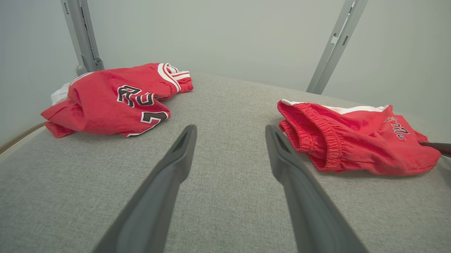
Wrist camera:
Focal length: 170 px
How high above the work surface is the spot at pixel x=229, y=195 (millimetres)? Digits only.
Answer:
0
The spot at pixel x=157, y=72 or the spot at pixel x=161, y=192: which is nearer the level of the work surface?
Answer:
spot at pixel x=157, y=72
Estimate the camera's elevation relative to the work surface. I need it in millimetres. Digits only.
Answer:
190
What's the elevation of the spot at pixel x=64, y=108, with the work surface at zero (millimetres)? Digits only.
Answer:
33
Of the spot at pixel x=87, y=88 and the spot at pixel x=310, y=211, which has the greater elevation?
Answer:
spot at pixel x=310, y=211
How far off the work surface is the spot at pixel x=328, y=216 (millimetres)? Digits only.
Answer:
135
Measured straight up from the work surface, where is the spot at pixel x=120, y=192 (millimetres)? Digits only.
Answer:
0
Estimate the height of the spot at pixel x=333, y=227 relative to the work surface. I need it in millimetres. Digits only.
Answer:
136
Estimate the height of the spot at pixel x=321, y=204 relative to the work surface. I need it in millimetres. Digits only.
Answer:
134
